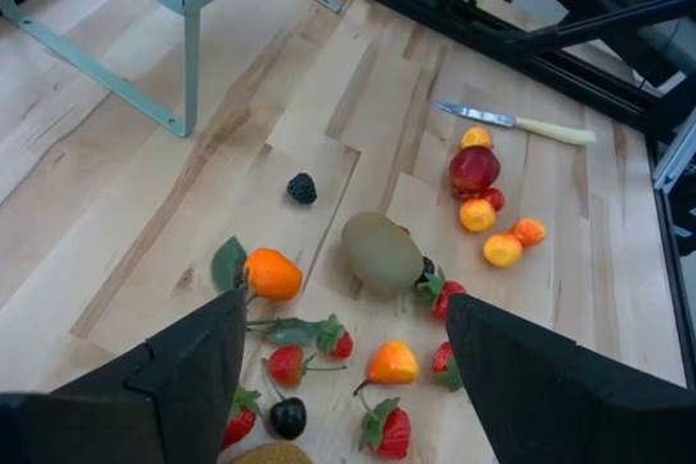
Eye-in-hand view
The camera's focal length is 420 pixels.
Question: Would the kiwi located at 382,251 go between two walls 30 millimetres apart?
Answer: nope

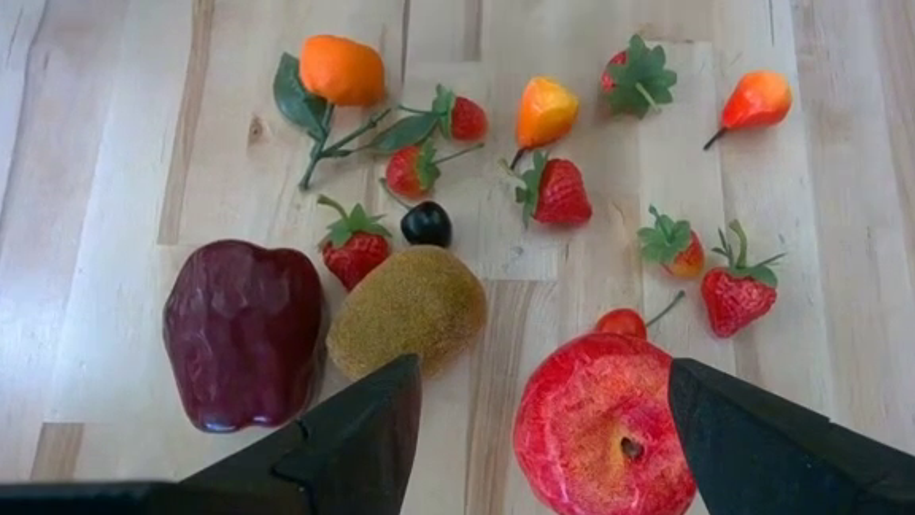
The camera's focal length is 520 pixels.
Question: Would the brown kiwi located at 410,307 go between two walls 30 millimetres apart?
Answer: nope

